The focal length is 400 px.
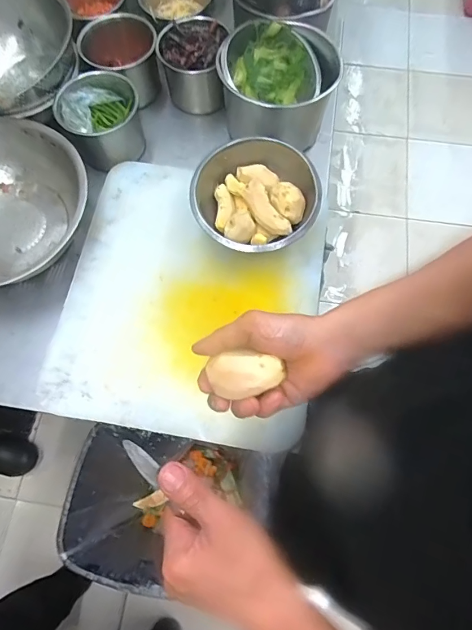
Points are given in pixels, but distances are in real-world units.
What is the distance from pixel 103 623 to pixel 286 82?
4.604ft

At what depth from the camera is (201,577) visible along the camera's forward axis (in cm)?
27.1

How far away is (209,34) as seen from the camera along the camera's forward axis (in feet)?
2.074

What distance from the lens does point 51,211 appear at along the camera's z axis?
62.7 cm

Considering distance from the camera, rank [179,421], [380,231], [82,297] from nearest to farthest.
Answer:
[179,421], [82,297], [380,231]

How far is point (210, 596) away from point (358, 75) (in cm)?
195.5

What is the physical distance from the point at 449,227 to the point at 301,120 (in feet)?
3.647

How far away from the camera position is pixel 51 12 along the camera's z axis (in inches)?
24.28

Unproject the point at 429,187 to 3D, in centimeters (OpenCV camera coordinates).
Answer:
(76.5, -50.1, 158.0)

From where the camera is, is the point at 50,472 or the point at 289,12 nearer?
the point at 289,12

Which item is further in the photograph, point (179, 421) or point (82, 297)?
point (82, 297)

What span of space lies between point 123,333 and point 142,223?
17.0 centimetres

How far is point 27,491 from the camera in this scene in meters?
1.210

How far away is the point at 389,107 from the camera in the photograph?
1658 mm

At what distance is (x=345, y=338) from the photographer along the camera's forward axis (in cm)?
31.2

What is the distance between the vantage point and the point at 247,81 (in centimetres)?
59.9

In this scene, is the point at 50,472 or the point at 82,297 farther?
the point at 50,472

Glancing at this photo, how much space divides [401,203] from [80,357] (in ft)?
4.703

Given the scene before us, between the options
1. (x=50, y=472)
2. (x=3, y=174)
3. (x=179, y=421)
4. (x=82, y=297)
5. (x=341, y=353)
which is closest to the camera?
(x=341, y=353)

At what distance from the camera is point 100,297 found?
0.554 metres

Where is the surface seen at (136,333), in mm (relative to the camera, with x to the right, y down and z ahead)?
(-133, 24, 535)

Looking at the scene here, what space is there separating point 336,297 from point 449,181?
0.705 meters

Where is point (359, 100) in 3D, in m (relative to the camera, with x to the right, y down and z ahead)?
(0.513, -0.885, 1.658)
